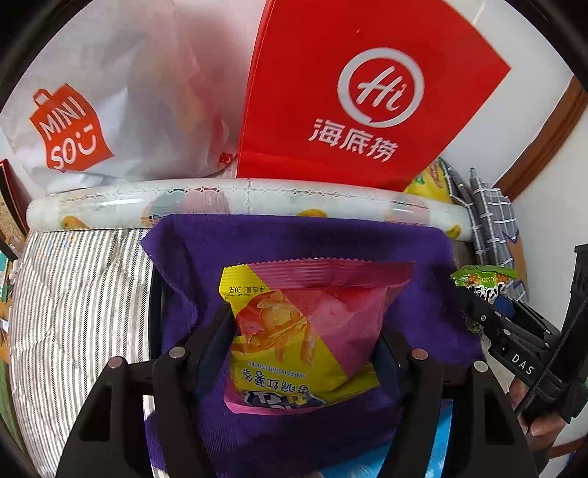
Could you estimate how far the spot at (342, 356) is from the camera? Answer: 3.5 inches
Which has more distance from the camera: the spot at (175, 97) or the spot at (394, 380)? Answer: The spot at (175, 97)
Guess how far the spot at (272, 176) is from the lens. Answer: 9.5 inches
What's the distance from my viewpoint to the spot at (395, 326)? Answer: 8.4 inches
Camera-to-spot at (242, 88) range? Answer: 8.8 inches
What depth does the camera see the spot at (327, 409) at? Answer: 6.1 inches
